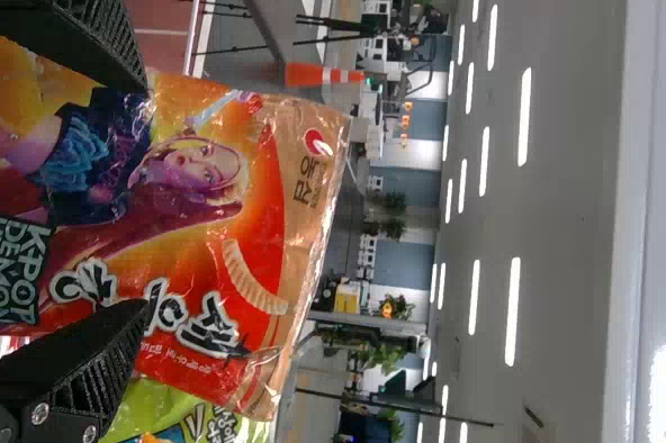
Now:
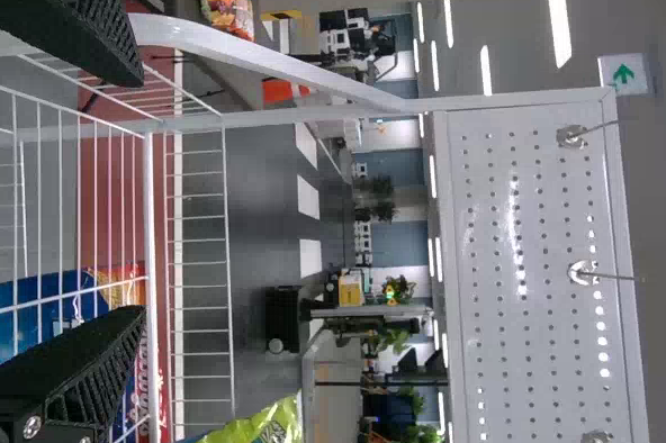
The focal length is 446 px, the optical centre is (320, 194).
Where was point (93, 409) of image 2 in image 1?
on the gripper
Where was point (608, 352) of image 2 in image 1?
out of view
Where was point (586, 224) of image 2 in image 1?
out of view
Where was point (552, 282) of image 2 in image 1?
out of view
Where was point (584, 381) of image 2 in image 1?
out of view
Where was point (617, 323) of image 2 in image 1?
out of view
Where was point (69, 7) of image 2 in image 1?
on the gripper
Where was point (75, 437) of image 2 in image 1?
on the gripper
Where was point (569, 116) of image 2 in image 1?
out of view
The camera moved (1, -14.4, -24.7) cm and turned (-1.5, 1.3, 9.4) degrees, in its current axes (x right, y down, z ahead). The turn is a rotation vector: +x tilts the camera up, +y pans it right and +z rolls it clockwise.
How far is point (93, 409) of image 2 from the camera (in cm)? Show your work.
Match in image 1: it moves with the camera, so can't triangulate
Depth ≈ 10.5 cm
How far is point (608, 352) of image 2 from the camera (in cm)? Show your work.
Match in image 1: out of view, so can't triangulate
Depth ≈ 46.0 cm
